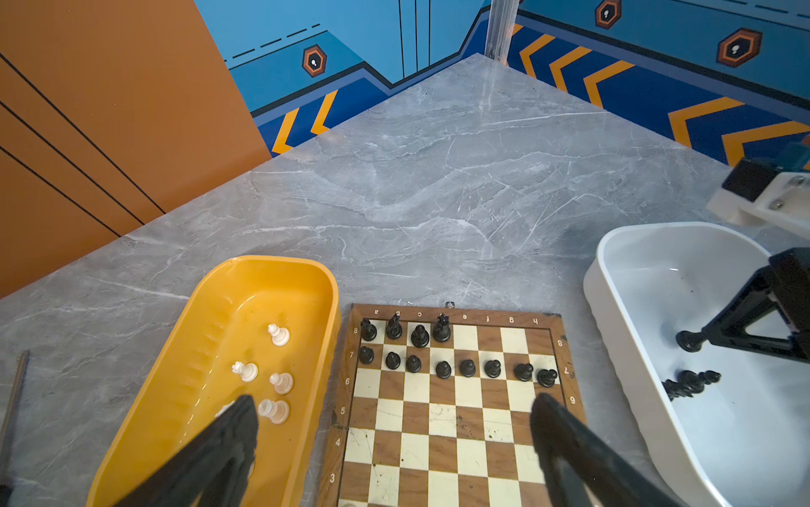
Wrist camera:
Input: Vertical misalignment, gripper frame, to the board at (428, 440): how much and which way? Tell me briefly.
Output: Offset is 17.9cm down.
Input: Determine whether the yellow tray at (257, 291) is within 20cm of the end-effector fingertips.
Output: no
Input: You're trying to reach the board. Move left or right? Tell me briefly.
Output: I'm going with right.
